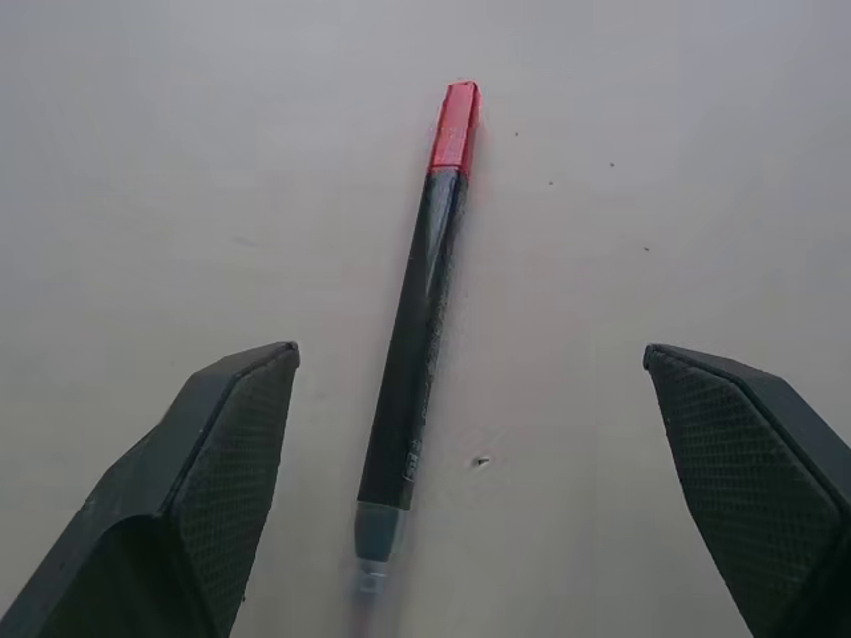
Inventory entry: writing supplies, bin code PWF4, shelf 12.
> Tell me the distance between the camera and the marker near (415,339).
I'd estimate 12.0 cm.
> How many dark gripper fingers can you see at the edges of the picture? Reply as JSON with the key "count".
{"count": 2}
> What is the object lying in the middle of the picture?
A pen or marker
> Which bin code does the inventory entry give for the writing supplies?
The bin code is PWF4.
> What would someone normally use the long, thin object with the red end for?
It is normally used for writing or drawing.
